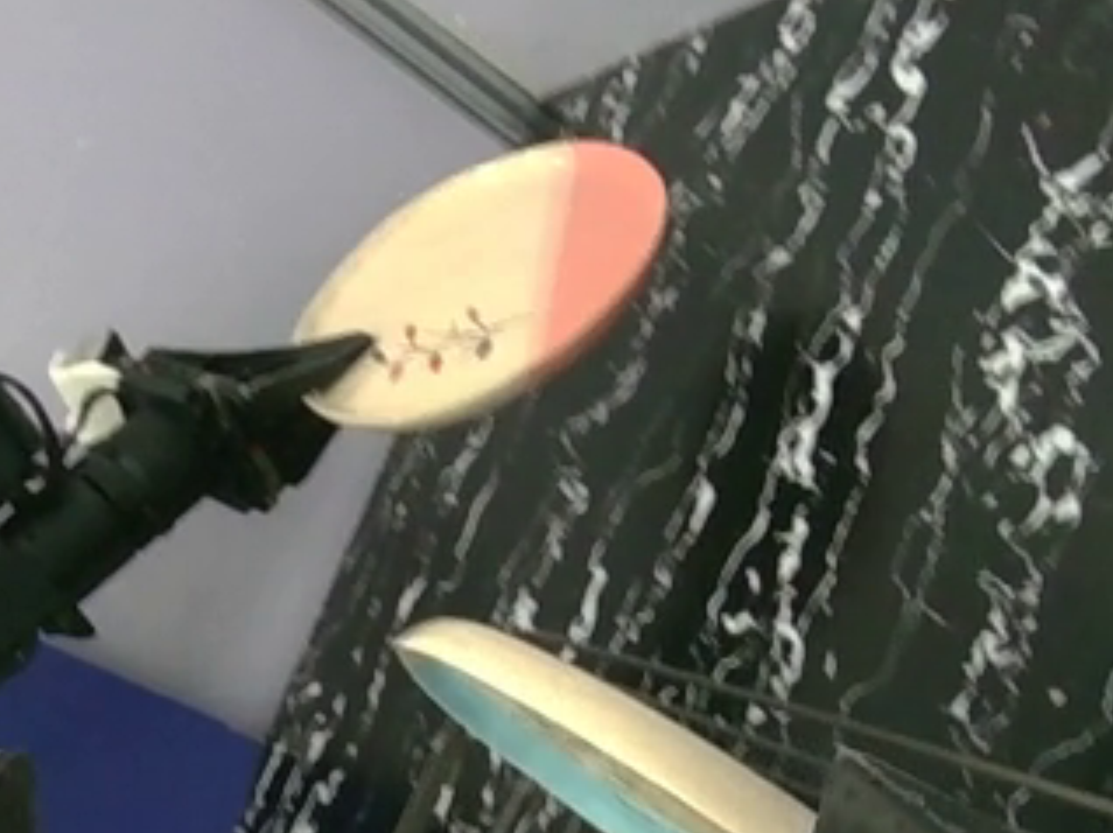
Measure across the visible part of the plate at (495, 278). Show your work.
Actual size ≈ 16.4 cm
Opposite edges: (371, 353), (659, 180)
Size in the image = √((659 − 371)² + (353 − 180)²) = 336 px
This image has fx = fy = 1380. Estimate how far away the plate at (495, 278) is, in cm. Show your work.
Depth = focal length × actual size / size in the image = 1380 × 16.4 / 336 = 67.4 cm
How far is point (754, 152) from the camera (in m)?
0.751
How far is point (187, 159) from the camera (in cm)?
90.1
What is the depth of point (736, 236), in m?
0.732
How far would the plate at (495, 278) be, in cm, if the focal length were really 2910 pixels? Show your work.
Depth = focal length × actual size / size in the image = 2910 × 16.4 / 336 = 142.0 cm
